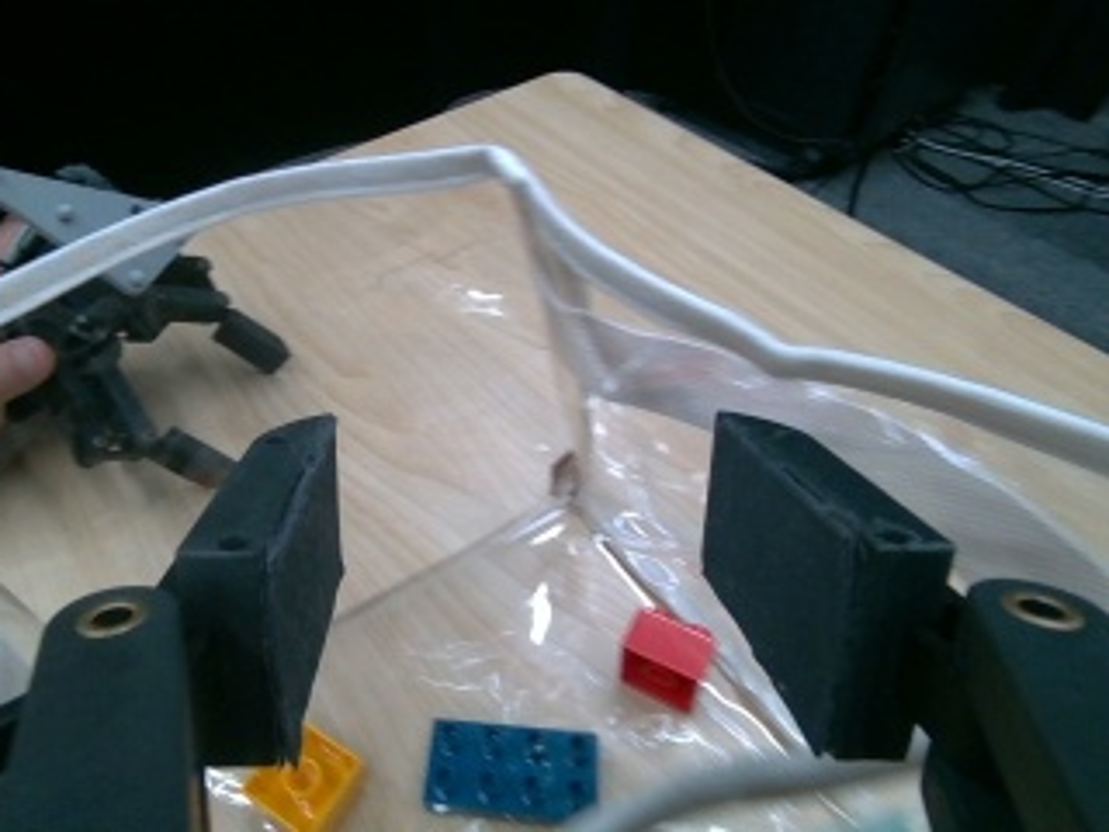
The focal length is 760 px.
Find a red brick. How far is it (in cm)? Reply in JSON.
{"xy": [667, 656], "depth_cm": 28.0}
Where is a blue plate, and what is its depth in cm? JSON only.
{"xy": [511, 767], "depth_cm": 27.6}
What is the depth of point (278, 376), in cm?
43.0
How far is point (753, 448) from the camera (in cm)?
8.9
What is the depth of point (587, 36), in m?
1.530
